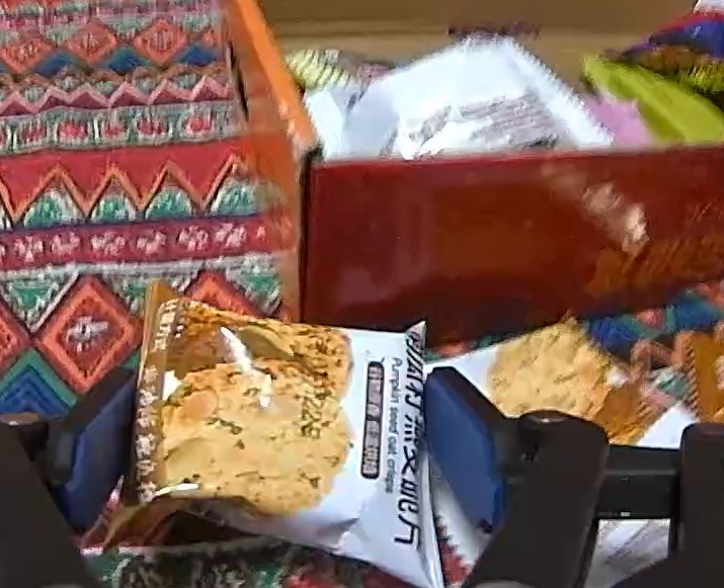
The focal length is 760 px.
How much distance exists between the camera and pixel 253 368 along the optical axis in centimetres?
13.9

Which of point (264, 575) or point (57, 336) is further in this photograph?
point (57, 336)

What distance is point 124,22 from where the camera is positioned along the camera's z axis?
38.0cm

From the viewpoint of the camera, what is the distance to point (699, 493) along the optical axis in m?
0.086

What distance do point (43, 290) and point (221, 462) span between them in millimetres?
125

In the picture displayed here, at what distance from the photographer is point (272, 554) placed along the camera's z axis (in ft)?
0.554

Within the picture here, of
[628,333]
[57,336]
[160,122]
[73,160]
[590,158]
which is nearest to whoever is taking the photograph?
[590,158]

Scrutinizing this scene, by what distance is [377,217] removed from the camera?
7.21 inches

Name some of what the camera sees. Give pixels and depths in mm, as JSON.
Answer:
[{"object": "red snack box", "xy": [623, 232], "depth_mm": 212}, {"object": "cardboard box", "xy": [535, 235], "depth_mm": 202}]

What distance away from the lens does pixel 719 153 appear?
197 mm

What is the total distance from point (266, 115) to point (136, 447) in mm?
119

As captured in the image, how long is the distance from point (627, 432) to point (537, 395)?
27 mm

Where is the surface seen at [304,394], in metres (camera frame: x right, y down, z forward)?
(-0.010, 0.018, 0.138)

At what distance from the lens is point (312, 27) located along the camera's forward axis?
1.245 feet

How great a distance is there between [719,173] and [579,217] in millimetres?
49

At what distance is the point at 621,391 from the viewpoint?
7.92 inches

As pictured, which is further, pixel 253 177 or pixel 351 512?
pixel 253 177

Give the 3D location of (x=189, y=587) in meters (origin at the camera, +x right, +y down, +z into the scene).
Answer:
(-0.037, 0.068, 0.161)
